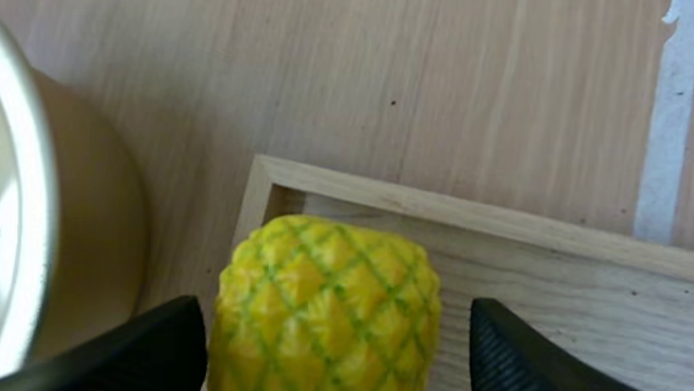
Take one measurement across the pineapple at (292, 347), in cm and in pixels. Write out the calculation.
True size ≈ 5.4 cm
Opposite edges: (208, 345), (436, 353)
Size in pixels = √((436 − 208)² + (353 − 345)²) = 228 px
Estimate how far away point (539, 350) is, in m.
0.086
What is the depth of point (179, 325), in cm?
10.4
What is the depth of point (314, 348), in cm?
10.1
